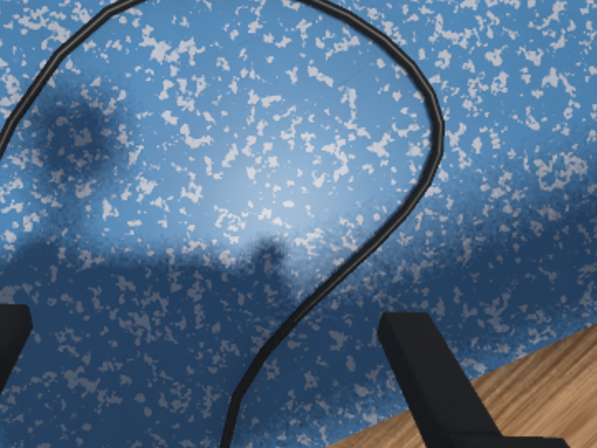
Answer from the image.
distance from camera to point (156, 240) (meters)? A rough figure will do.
About 0.22m

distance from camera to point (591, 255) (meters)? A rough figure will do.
About 0.28m

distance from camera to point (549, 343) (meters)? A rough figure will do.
About 0.28m

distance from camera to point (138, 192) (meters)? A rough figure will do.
About 0.21m

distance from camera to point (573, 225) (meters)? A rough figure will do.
About 0.27m

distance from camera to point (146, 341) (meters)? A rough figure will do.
About 0.22m

